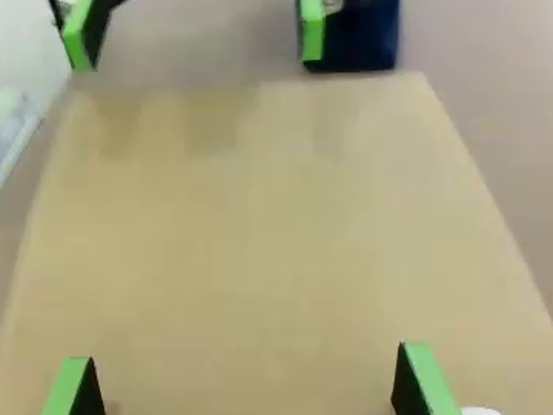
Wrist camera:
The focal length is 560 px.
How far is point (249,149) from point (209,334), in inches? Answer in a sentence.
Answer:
The vector from point (249,149) to point (209,334) has a length of 3.5 inches.
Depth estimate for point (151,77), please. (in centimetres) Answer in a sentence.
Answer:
The range from the camera to point (151,77) is 47.6 centimetres.
